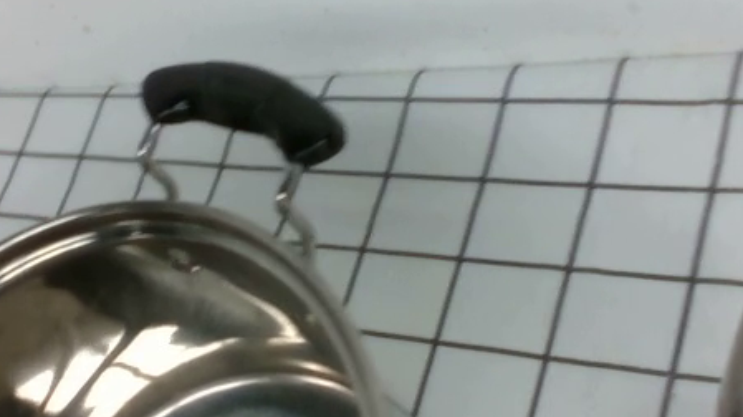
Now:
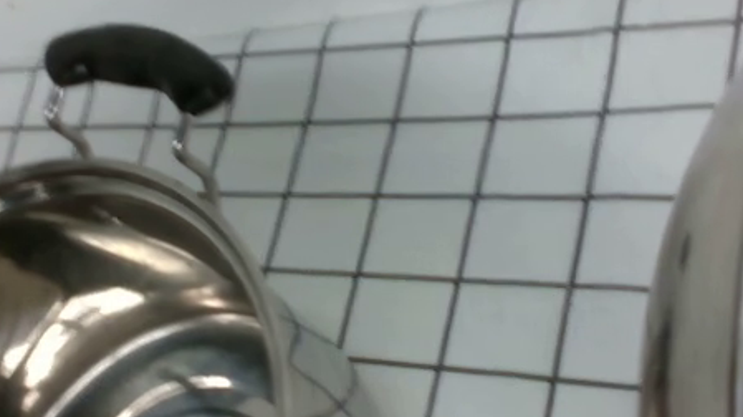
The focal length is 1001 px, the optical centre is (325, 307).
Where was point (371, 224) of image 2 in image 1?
[453, 289]
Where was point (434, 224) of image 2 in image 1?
[522, 294]
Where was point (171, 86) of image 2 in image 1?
[280, 133]
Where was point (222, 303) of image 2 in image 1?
[294, 362]
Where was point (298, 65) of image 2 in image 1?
[383, 114]
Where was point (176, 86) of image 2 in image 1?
[285, 134]
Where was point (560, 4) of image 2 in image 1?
[669, 71]
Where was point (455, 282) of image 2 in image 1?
[543, 359]
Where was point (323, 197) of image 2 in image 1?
[402, 255]
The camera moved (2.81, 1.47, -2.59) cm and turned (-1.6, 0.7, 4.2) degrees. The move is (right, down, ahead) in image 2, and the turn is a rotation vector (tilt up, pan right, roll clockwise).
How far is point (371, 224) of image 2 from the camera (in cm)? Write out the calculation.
In image 1: (453, 289)
Lens distortion: small
Without the rotation = (453, 289) rotated by (1.6, -0.7, -4.2) degrees = (438, 252)
Shift in x = 438 - 371 = 67 px
Pixels from centre = 438 - 325 = 113 px
Depth = (focal length * move right - pixels from centre * move ahead) / shift = (1001 * 2.81 - 113 * (-2.59)) / 67 = (2812.81 - (-292.67)) / 67 = 3105.48 / 67 = 46.4 cm
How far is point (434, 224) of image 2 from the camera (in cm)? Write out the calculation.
In image 1: (522, 294)
Lens distortion: small
Without the rotation = (522, 294) rotated by (1.6, -0.7, -4.2) degrees = (507, 252)
Shift in x = 507 - 434 = 73 px
Pixels from centre = 507 - 325 = 182 px
Depth = (focal length * move right - pixels from centre * move ahead) / shift = (1001 * 2.81 - 182 * (-2.59)) / 73 = (2812.81 - (-471.38)) / 73 = 3284.19 / 73 = 45.0 cm
